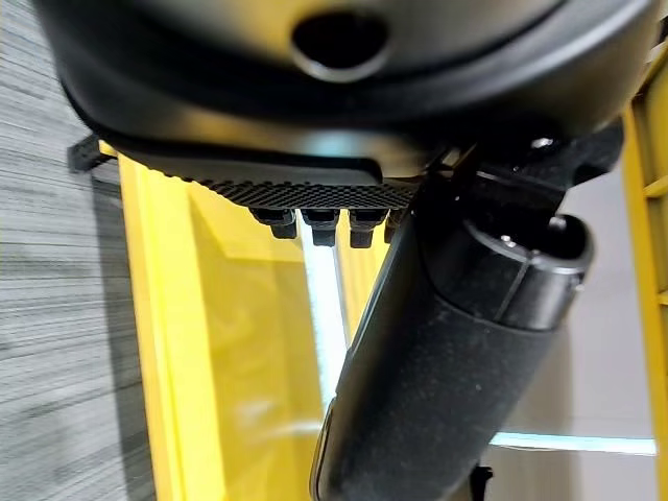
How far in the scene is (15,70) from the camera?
0.51 m

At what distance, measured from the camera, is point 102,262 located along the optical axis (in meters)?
0.60

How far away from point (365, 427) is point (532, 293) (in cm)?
5.2

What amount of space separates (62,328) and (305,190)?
2.214 feet

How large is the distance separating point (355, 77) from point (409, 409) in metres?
0.07

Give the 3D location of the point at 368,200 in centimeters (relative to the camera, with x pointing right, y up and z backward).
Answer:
(0.5, 1.8, -9.0)

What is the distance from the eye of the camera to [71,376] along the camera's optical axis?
538 mm

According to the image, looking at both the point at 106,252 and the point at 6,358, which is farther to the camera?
the point at 106,252

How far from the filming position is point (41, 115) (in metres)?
0.54

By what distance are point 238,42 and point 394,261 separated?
0.161 feet

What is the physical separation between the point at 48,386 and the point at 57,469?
13.5 centimetres

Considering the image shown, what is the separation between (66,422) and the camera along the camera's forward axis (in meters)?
0.52

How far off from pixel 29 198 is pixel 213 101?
2.314 feet

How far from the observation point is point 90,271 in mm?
583

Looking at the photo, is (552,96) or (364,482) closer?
(552,96)

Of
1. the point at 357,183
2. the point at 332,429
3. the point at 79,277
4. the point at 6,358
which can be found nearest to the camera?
the point at 357,183

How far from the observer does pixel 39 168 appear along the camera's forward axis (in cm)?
53.4

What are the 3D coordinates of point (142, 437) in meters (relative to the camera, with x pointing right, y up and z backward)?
(-0.412, -0.342, -0.623)

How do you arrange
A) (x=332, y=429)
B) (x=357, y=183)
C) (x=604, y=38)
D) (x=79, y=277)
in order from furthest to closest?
(x=79, y=277)
(x=332, y=429)
(x=357, y=183)
(x=604, y=38)

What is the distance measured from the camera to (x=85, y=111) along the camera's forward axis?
4.8cm

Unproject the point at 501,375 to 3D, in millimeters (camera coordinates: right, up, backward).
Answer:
(32, -23, -67)

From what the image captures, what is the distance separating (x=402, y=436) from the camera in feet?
0.26

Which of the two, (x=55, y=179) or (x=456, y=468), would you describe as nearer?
(x=456, y=468)
